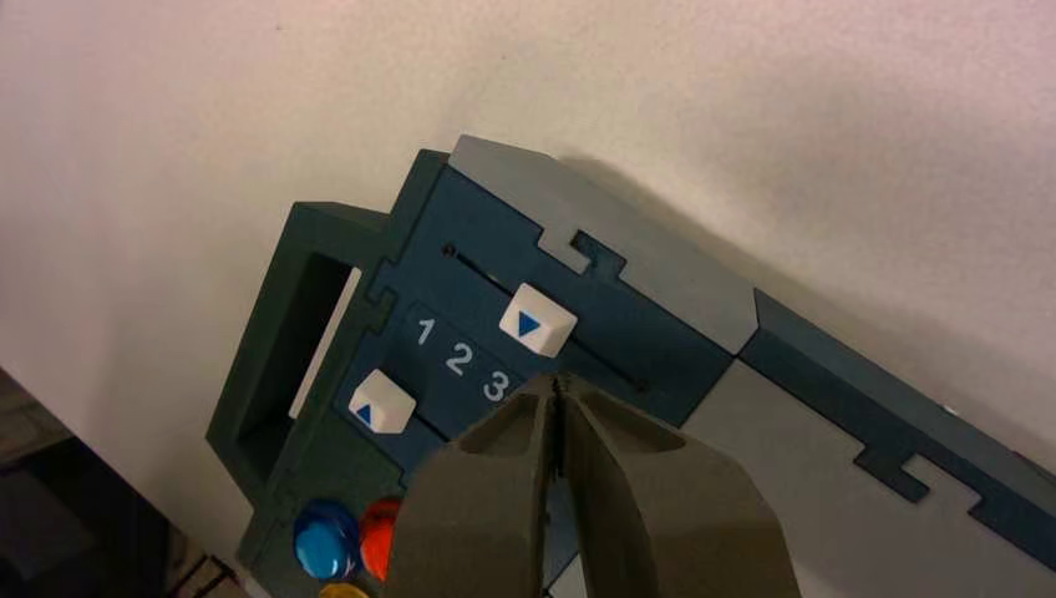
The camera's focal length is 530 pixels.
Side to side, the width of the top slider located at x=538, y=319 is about 1.9cm.
